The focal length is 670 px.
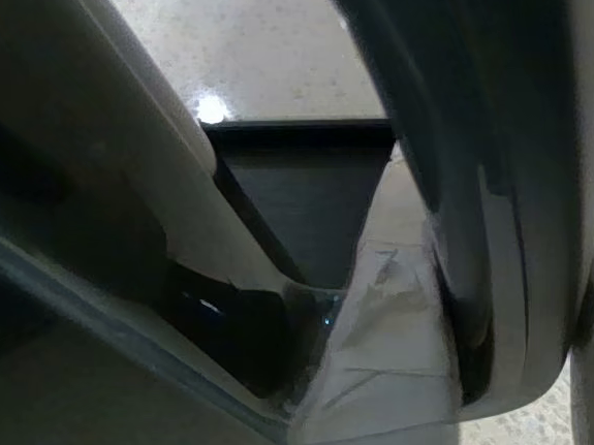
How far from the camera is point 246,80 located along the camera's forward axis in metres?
0.316

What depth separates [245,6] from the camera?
0.344 m

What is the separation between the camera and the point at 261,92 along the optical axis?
0.310 meters

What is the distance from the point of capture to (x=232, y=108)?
31.0cm
